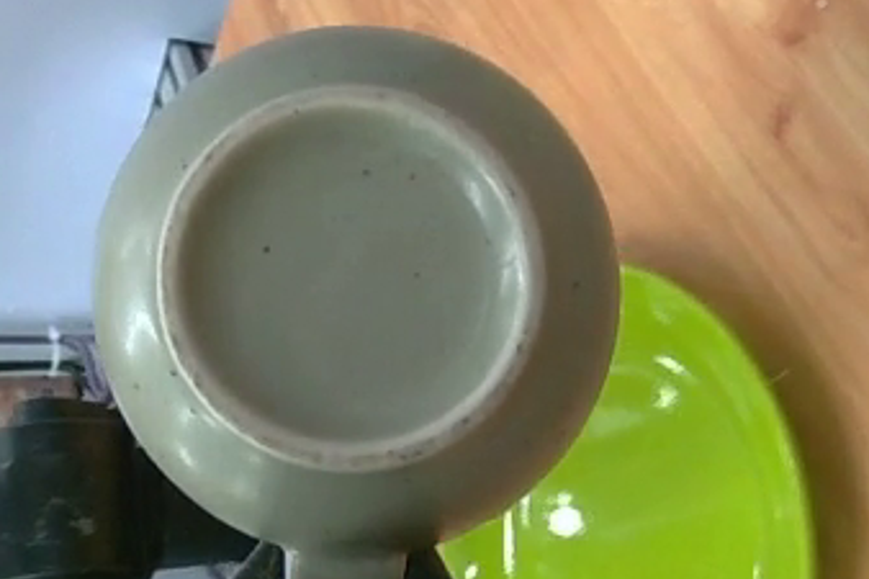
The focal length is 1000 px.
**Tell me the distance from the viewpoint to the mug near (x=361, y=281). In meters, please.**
Roughly 0.103 m from the viewpoint.

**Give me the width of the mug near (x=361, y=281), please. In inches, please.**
It's about 2.2 in across.

